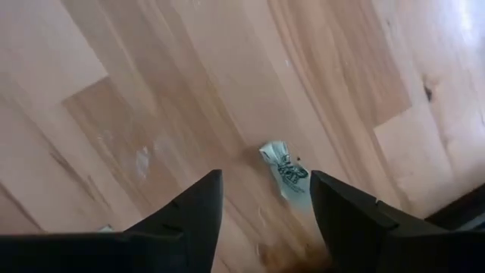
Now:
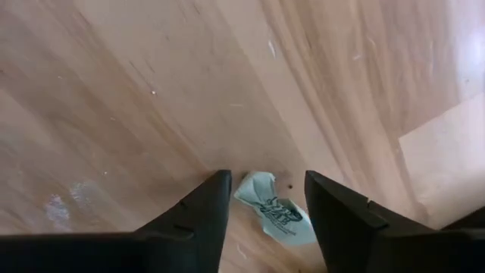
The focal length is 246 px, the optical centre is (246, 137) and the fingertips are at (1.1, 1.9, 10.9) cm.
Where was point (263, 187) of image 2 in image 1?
[280, 149]
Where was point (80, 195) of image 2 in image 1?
[160, 148]
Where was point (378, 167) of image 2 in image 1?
[362, 151]
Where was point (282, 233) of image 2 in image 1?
[294, 193]
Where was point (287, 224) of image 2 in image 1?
[297, 182]
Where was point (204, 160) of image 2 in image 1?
[243, 134]
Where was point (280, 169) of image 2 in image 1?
[291, 142]
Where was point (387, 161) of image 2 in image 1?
[368, 146]
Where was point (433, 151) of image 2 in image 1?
[401, 142]
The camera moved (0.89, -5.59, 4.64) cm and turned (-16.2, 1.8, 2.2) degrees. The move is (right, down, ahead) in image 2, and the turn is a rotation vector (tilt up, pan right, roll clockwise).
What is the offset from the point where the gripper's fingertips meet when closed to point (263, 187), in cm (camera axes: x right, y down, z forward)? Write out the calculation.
Match in image 1: (280, 149)
Lens distortion: small
With the camera's turn undone = (280, 149) rotated by (16.2, -1.8, -2.2) degrees = (272, 77)
Shift in y = 77 − 187 = -110 px
Pixels from centre = 77 − 137 = -60 px
Depth = (focal length × move down − pixels from centre × move ahead) ÷ shift = (246 × (-5.59) − (-60) × 4.64) ÷ (-110) = (-1375.14 − (-278.4)) ÷ (-110) = -1096.74 ÷ (-110) = 10.0 cm
Right of the camera = (x − centre x) × depth ÷ focal length = (263 − 246) × 10.0 ÷ 246 = 0.7 cm
Down from the camera = (y − centre y) × depth ÷ focal length = (187 − 137) × 10.0 ÷ 246 = 2.0 cm
From the fingertips = (right, down, depth) − fingertips = (0.7, 2.0, 10.0) − (1.1, 1.9, 10.9) = (-0.4, 0.1, -0.9) cm
Between the fingers? yes
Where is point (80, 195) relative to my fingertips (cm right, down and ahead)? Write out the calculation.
Match in image 1: (160, 148)
Lens distortion: small
With the camera's turn undone = (160, 148) rotated by (16.2, -1.8, -2.2) degrees = (148, 81)
Shift in y = 81 − 195 = -114 px
Pixels from centre = 81 − 137 = -56 px
Depth = (focal length × move down − pixels from centre × move ahead) ÷ shift = (246 × (-5.59) − (-56) × 4.64) ÷ (-114) = (-1375.14 − (-259.84)) ÷ (-114) = -1115.3 ÷ (-114) = 9.8 cm
Right of the camera = (x − centre x) × depth ÷ focal length = (80 − 246) × 9.8 ÷ 246 = -6.6 cm
Down from the camera = (y − centre y) × depth ÷ focal length = (195 − 137) × 9.8 ÷ 246 = 2.3 cm
From the fingertips = (right, down, depth) − fingertips = (-6.6, 2.3, 9.8) − (1.1, 1.9, 10.9) = (-7.7, 0.4, -1.1) cm
Between the fingers? no
